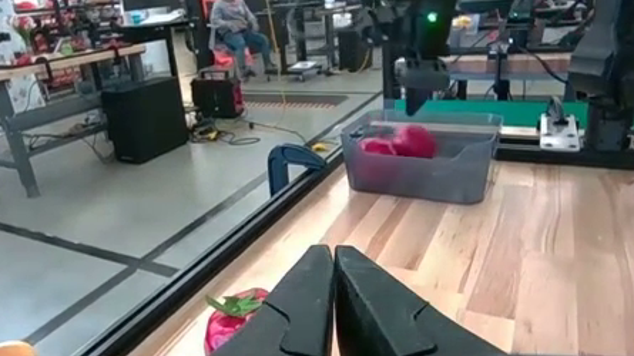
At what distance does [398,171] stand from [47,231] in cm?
265.7

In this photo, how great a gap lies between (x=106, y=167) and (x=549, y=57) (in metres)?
3.244

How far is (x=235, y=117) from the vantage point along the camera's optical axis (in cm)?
474.1

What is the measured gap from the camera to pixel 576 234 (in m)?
0.494

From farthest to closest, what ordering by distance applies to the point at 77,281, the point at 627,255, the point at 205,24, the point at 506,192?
the point at 205,24
the point at 77,281
the point at 506,192
the point at 627,255

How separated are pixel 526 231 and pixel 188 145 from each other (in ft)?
12.311

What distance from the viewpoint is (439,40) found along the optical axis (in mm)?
547

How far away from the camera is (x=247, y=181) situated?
124.28 inches

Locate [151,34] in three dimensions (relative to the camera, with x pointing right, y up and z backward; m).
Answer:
(-1.410, 1.219, -3.882)

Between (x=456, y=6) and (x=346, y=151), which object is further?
(x=346, y=151)

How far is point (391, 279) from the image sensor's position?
8.5cm

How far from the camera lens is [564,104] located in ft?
3.109

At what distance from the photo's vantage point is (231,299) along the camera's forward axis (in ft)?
1.048

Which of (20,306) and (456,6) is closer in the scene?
(456,6)

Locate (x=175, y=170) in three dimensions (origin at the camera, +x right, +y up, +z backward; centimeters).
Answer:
(-107.9, 5.9, -347.8)

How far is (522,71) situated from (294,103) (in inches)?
144.50

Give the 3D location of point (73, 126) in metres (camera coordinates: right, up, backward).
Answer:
(-2.144, 0.458, -3.949)

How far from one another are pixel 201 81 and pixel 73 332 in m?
3.352

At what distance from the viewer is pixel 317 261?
94 mm

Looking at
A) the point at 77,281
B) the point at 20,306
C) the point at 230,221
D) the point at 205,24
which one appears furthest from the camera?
the point at 205,24

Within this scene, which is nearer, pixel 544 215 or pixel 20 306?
pixel 544 215

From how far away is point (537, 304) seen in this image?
1.290ft

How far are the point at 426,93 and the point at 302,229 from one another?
0.237 m
